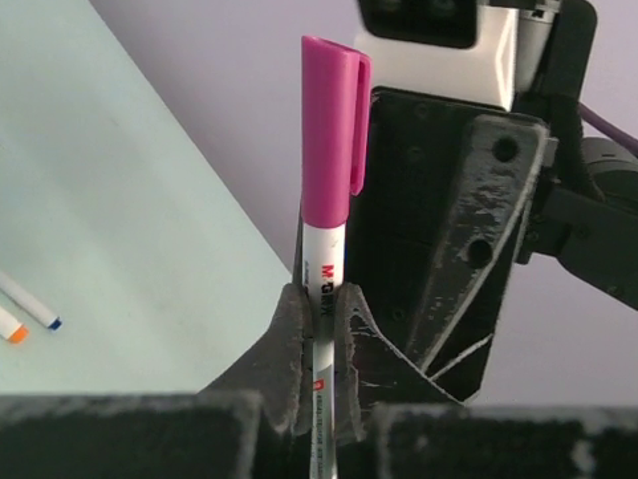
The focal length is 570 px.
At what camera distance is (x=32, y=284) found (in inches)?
15.33

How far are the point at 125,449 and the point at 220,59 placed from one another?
2.230ft

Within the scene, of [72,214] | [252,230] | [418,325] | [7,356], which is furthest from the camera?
[252,230]

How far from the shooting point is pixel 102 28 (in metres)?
0.631

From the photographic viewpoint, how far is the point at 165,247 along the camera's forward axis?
51.9 cm

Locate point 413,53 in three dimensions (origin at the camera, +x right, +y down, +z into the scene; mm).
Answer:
(31, -60, 184)

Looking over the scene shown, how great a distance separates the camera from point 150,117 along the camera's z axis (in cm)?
61.2

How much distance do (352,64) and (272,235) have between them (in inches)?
23.97

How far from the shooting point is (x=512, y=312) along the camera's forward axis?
0.657 metres

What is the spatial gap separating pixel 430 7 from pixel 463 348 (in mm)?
113

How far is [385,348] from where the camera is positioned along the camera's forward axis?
10.0 centimetres

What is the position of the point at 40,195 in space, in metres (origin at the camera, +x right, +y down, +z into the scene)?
(-0.211, -0.033, 0.436)

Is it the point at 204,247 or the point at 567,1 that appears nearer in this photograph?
the point at 567,1

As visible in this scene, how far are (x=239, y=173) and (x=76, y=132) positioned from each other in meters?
0.229

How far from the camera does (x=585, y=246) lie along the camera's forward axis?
0.811ft

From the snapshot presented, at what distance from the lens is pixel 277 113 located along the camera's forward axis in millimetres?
667

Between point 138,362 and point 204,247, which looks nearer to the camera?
point 138,362

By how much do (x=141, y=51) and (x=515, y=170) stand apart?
0.621m

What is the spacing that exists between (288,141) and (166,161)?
0.150 meters

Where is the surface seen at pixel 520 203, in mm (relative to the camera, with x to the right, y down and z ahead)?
(62, -11, 174)

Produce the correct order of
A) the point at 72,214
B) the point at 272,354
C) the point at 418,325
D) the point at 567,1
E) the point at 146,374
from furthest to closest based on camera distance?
1. the point at 72,214
2. the point at 146,374
3. the point at 567,1
4. the point at 418,325
5. the point at 272,354

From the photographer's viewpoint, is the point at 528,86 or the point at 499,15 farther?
the point at 528,86

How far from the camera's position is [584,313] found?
633mm
